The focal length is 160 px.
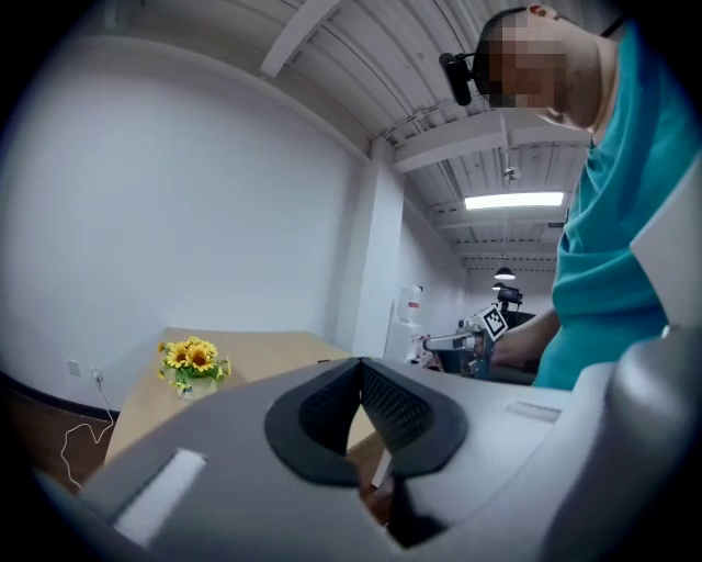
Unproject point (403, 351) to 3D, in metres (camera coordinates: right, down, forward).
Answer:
(0.594, 0.820, 1.763)

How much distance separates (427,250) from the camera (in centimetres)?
286.8

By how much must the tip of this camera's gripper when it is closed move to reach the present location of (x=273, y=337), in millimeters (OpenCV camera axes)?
(-512, 321, 883)

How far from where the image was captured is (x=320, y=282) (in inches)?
54.42

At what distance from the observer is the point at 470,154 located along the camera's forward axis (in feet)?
4.709

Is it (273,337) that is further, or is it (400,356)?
(400,356)

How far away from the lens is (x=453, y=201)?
2412mm

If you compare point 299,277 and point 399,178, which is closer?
point 299,277

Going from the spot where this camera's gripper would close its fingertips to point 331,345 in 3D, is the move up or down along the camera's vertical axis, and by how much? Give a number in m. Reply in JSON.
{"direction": "down", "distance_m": 0.385}

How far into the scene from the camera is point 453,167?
1.738m

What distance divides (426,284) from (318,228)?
2355 mm

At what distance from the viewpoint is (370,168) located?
1557mm

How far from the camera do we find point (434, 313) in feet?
11.122

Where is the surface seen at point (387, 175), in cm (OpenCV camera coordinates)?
(39.0, -112.1, 157.5)

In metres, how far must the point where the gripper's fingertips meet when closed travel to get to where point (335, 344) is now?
1.521

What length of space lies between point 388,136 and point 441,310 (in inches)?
145.16

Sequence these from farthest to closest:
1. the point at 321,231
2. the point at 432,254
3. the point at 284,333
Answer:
the point at 432,254 → the point at 321,231 → the point at 284,333

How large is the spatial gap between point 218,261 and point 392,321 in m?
1.786

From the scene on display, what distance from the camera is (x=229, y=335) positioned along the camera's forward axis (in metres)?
0.838

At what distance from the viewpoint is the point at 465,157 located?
1.508m

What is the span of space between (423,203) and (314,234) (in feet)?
7.092

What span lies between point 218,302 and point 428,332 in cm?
355.4

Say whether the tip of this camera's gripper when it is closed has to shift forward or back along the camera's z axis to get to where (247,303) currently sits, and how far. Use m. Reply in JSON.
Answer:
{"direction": "forward", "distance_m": 0.871}

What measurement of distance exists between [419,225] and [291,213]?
2.207 metres

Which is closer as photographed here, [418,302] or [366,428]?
[366,428]

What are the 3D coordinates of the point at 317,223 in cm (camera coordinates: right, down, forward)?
(-27.6, -46.9, 131.2)

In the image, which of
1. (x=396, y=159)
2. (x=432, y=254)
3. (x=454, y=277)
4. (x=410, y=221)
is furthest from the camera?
(x=454, y=277)
